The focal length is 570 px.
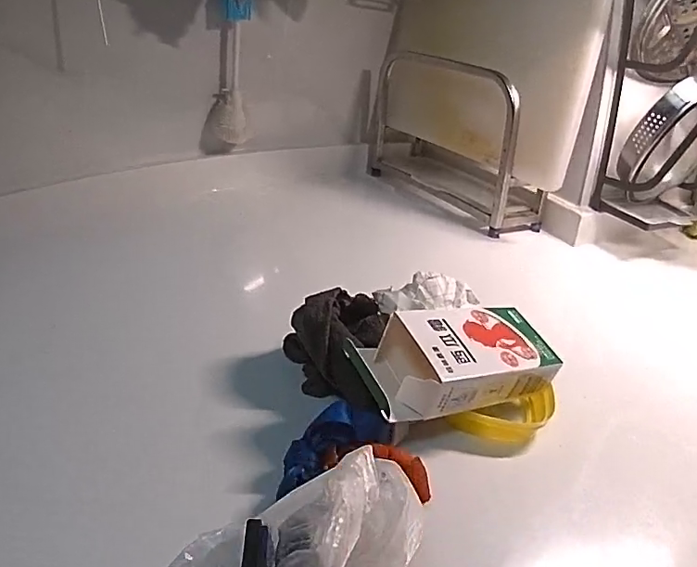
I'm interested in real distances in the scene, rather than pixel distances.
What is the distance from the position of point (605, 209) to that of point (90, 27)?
1.876ft

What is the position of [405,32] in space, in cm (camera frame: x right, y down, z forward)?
(7.8, -31.8, 66.6)

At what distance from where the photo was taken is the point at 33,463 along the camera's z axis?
24.7cm

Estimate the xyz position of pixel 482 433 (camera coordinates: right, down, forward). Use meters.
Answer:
(0.076, 0.081, 0.303)

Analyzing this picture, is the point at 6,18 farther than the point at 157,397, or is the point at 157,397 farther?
the point at 6,18

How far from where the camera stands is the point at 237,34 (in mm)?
574

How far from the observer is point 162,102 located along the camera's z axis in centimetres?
57.0

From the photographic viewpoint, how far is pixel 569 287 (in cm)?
50.1

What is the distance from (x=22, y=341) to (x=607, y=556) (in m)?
0.38

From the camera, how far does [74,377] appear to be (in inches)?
12.37

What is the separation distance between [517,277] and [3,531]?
17.56 inches

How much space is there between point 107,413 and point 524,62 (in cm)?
49.1

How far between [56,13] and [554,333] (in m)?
0.54

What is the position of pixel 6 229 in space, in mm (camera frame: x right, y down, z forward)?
(-346, -69, 509)

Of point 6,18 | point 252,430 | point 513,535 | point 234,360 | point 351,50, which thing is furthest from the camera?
point 351,50

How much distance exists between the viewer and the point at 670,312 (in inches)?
19.34

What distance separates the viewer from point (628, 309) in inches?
18.95

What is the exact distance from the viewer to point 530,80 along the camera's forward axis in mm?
521

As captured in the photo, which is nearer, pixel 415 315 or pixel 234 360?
pixel 415 315

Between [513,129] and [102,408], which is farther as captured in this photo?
[513,129]

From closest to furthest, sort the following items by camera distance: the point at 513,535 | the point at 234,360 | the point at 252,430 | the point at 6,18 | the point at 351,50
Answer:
1. the point at 513,535
2. the point at 252,430
3. the point at 234,360
4. the point at 6,18
5. the point at 351,50

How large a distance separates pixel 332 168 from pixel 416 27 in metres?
0.21

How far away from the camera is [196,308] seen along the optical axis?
15.71 inches
